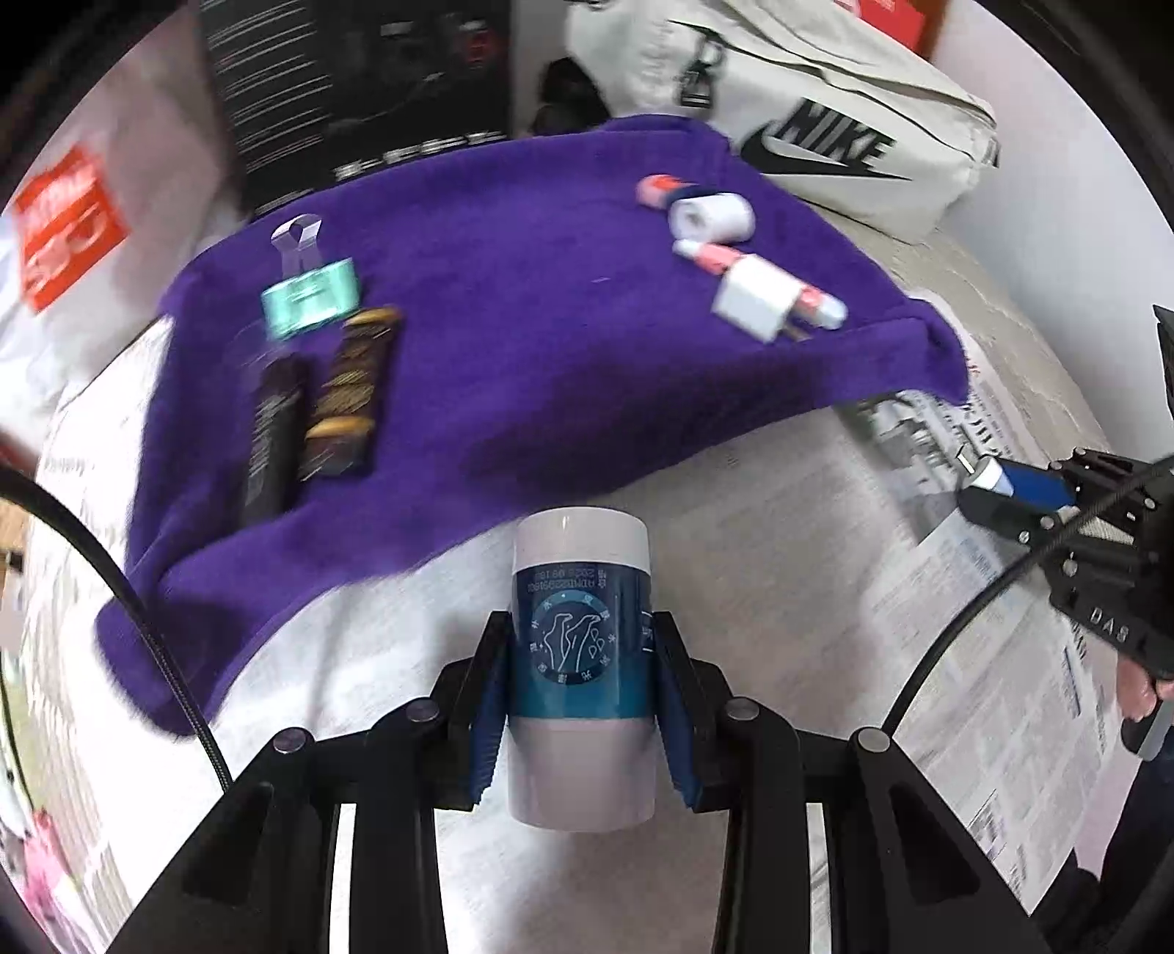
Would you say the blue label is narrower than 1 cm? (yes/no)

No

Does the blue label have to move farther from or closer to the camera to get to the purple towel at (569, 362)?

Farther

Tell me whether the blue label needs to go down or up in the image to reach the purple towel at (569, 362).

Up

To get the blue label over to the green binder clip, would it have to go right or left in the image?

Left

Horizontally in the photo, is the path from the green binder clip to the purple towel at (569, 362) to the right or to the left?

Right

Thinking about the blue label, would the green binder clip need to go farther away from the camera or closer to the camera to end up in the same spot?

Closer

